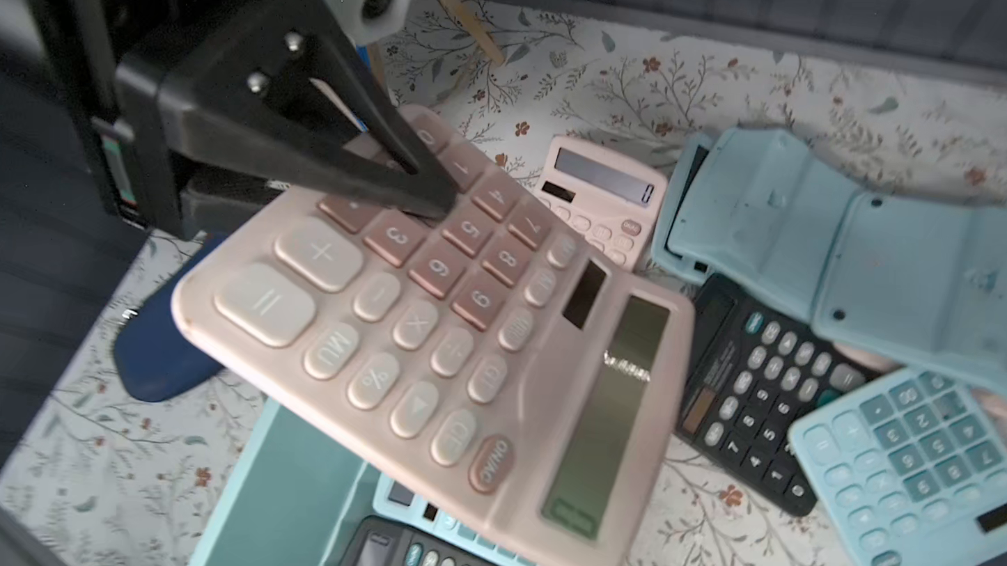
If I tell you to grab whichever is farther right in the image, which do you take, the blue calculator at (967,560) or the pink calculator at (466,346)?
[A] the pink calculator
[B] the blue calculator

[B] the blue calculator

After rotating the frame by 180°, which direction from the blue calculator at (967,560), left or right, would you look to find the pink calculator at (466,346)?
[A] left
[B] right

[B] right

